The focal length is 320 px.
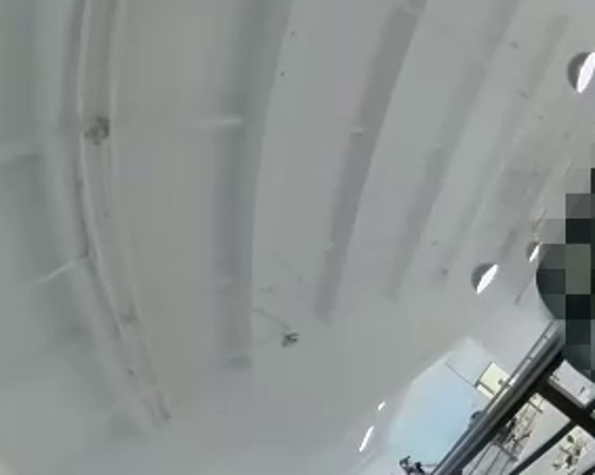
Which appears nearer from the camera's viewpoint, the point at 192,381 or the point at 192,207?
the point at 192,207

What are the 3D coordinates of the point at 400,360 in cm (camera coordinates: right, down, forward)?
(172.3, 211.4, 508.8)

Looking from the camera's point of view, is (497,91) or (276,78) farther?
(497,91)

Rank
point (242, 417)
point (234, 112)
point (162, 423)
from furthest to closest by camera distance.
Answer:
point (242, 417) > point (162, 423) > point (234, 112)

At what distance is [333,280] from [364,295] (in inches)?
26.00

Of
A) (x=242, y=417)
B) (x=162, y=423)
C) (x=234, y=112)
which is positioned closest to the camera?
(x=234, y=112)

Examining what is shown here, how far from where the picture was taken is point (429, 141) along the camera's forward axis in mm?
3920

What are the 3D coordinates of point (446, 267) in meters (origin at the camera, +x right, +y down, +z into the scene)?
(2.440, 0.416, 4.957)

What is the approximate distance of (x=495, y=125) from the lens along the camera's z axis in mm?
3982

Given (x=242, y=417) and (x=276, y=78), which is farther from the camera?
(x=242, y=417)

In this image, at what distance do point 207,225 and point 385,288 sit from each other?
107.89 inches

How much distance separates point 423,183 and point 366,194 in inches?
36.52

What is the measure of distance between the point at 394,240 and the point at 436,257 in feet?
3.264

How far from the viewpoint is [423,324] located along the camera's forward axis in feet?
16.698

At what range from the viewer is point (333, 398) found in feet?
15.801

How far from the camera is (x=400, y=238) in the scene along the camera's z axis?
438.1 centimetres

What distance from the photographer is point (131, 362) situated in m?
2.823

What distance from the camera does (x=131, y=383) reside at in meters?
2.866

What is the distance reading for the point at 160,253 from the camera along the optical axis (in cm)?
276.1

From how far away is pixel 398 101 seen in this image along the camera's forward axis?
3.474m

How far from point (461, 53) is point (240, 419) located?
17.422ft

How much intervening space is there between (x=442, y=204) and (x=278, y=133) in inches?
104.53

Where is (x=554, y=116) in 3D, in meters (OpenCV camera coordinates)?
(3.487, -2.107, 3.820)
